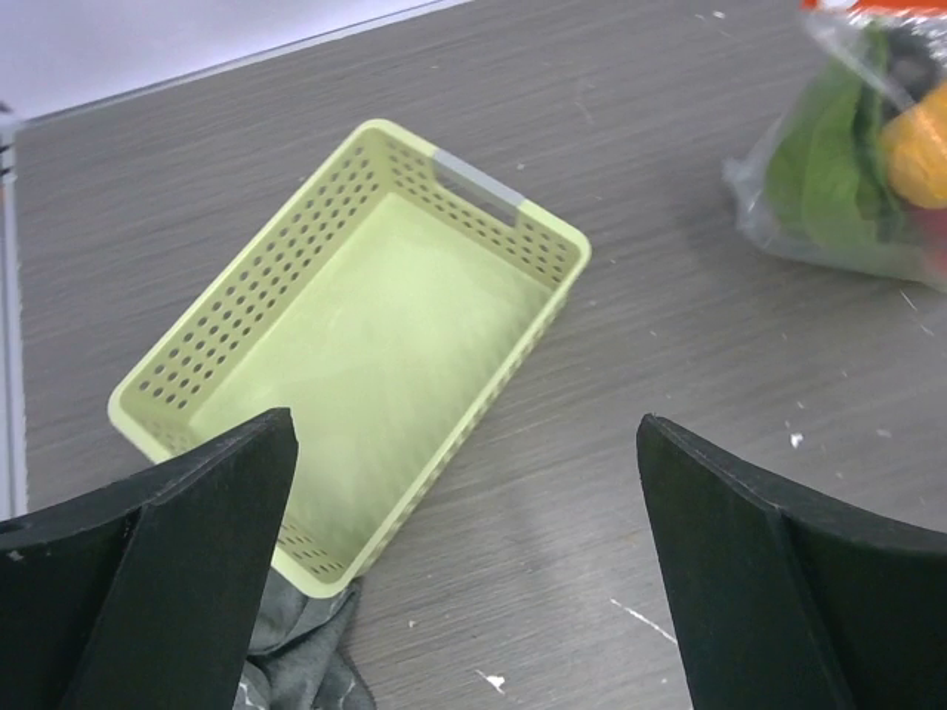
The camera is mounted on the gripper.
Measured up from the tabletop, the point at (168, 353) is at 3.0 inches.
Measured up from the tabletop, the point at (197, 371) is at 1.5 inches.
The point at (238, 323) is 1.5 inches above the tabletop.
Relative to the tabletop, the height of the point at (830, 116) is 6.2 inches.
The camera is 17.5 inches above the tabletop.
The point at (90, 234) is 0.0 inches above the tabletop.
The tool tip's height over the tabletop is 11.7 inches.
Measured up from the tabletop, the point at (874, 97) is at 7.3 inches.
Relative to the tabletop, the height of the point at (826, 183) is 5.0 inches.
